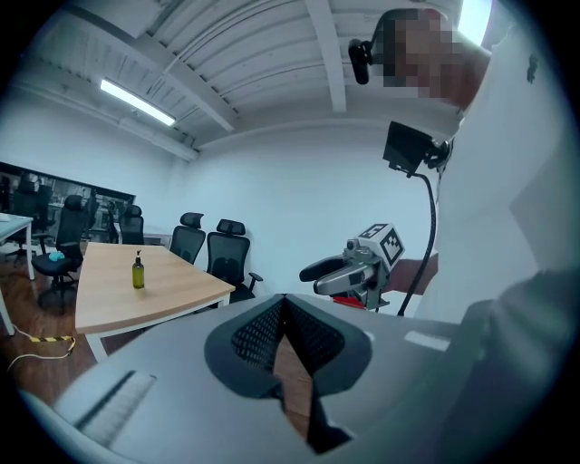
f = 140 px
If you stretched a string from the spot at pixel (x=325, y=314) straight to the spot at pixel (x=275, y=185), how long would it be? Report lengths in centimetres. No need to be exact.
about 139 cm
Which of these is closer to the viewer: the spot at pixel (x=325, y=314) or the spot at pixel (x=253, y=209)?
the spot at pixel (x=325, y=314)
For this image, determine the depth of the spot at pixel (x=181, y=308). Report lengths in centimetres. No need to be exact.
about 41 cm
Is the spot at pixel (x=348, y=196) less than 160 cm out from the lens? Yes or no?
yes
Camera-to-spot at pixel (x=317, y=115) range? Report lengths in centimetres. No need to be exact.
about 116 cm
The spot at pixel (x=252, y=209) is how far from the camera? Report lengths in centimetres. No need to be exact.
about 142 cm
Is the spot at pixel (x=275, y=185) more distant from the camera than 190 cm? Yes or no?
no
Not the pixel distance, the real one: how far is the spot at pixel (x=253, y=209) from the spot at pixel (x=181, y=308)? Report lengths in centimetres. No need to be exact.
about 113 cm
